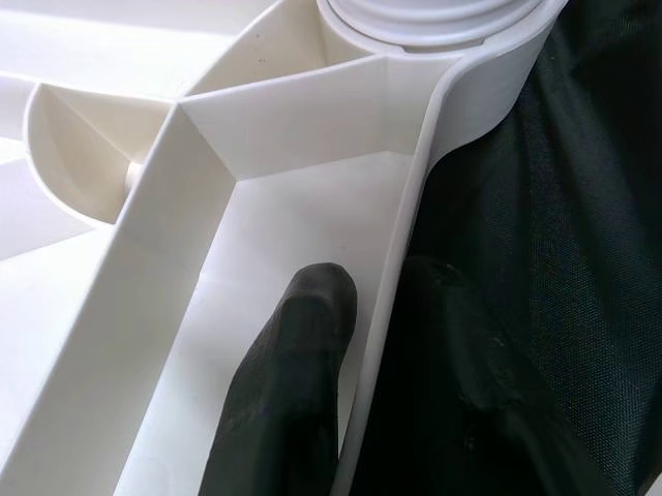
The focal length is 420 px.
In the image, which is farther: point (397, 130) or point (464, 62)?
point (397, 130)

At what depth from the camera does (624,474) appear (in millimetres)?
85

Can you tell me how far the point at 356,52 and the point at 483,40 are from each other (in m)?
0.03

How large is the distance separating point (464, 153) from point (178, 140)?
0.09 m

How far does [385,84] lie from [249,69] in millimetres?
52

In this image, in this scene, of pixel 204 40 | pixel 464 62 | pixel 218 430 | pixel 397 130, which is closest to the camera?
pixel 218 430

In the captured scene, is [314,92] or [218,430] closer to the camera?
[218,430]

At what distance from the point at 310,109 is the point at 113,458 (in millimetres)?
101

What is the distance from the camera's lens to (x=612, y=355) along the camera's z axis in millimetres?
97

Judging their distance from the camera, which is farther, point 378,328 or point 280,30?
point 280,30

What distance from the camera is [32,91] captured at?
0.13 meters

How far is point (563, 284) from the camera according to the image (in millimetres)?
112

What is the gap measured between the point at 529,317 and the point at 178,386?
96mm

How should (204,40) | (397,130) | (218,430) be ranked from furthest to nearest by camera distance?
(204,40), (397,130), (218,430)

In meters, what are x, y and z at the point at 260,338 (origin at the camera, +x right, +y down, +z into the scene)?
(-0.013, 0.016, 0.072)

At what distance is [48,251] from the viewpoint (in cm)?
14.1

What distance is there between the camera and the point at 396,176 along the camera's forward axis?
0.409ft

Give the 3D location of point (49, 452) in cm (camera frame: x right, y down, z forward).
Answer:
(-5.8, 4.2, 8.5)

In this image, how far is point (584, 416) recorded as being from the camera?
92mm

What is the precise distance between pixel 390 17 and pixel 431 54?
0.041 feet

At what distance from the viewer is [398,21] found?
0.09 m

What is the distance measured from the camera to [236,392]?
0.214ft

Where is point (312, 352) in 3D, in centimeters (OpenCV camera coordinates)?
(-0.3, 1.6, 6.3)
